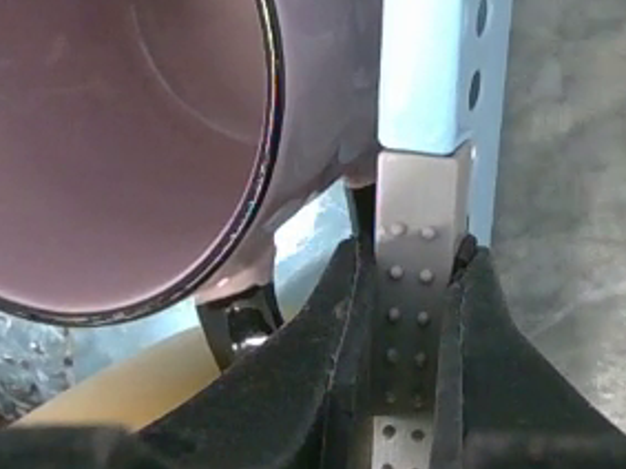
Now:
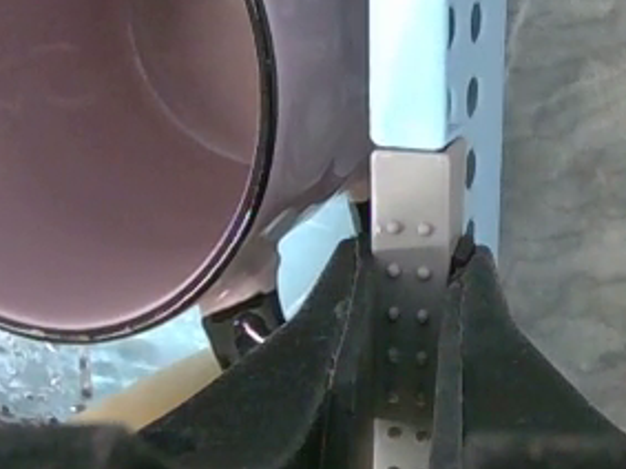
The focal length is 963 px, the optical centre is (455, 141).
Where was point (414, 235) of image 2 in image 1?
moved
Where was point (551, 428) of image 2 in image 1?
on the gripper
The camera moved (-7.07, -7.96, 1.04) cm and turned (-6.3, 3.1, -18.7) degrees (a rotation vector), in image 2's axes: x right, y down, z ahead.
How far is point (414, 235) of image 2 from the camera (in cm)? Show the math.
Match in image 1: it moved, so can't triangulate
Depth by eye ≈ 13.1 cm
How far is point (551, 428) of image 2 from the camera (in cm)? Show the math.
Match in image 1: it moves with the camera, so can't triangulate
Depth by eye ≈ 7.9 cm
